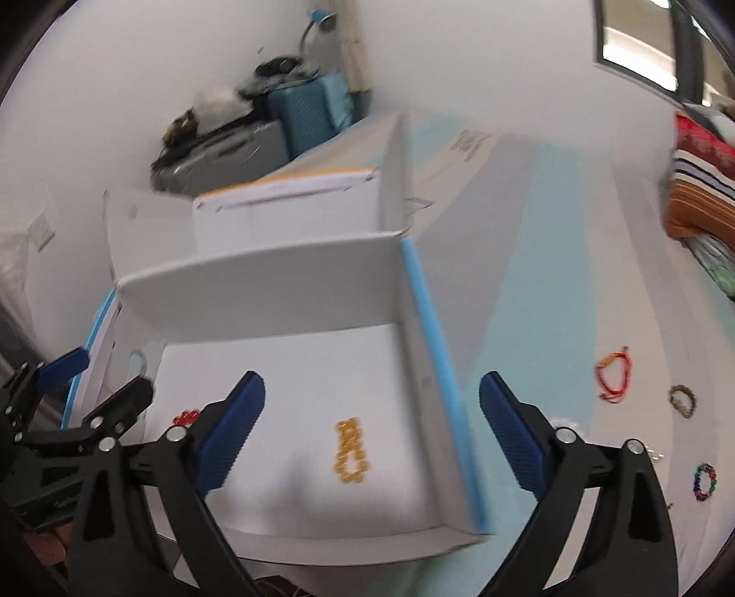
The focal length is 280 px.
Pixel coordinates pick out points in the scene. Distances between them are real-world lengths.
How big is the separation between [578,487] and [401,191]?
0.25 meters

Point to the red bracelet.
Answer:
[186, 417]

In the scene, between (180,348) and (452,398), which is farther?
(180,348)

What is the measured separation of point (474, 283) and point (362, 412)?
227 millimetres

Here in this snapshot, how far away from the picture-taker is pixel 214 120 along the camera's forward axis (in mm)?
658

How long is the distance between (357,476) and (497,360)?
185 millimetres

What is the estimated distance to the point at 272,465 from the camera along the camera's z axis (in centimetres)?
21.6

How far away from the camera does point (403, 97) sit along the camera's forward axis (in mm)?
1021

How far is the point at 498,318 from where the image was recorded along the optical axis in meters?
0.32

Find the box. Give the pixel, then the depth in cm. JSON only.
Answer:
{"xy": [276, 280], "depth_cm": 26.1}

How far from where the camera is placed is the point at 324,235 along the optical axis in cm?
45.5

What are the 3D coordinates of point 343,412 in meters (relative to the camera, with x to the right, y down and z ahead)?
(-0.030, 0.108, 0.254)

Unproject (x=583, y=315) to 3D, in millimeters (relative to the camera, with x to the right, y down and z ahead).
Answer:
(287, 23, 313)

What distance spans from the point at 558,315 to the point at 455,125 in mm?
918

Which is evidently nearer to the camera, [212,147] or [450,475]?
[450,475]

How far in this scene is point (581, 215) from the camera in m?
0.52

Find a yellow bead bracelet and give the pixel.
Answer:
[350, 451]

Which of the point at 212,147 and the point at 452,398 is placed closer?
the point at 452,398

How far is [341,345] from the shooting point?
12.10 inches

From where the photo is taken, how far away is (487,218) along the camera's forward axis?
1.644 feet
